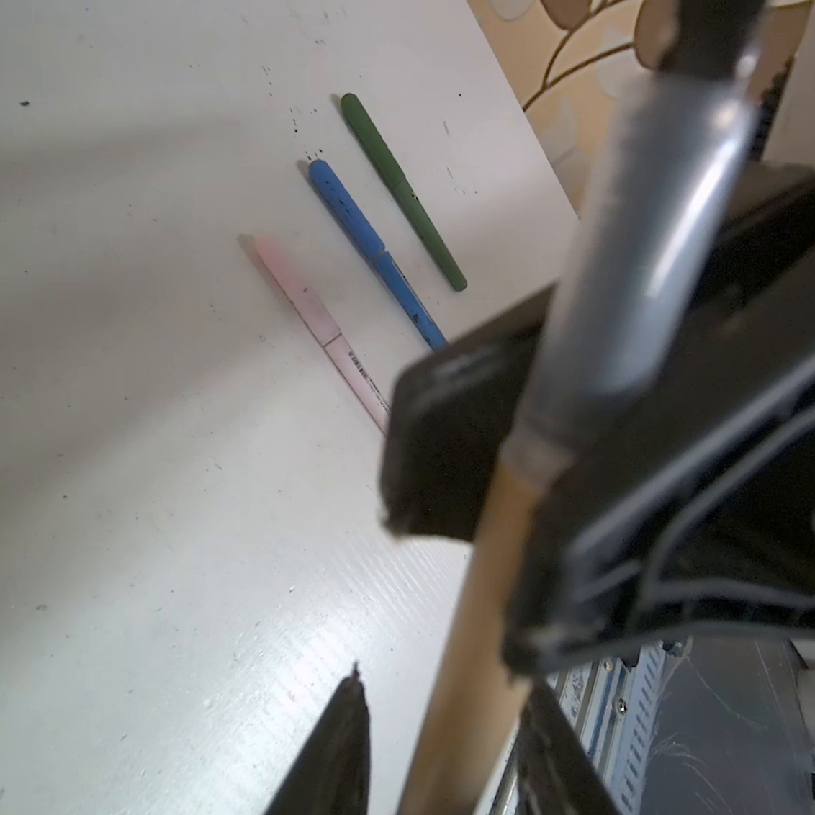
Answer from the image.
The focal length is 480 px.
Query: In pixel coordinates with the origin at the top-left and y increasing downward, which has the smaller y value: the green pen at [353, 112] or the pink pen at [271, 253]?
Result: the green pen
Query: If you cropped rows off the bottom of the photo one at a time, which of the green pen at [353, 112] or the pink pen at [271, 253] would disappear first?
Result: the pink pen
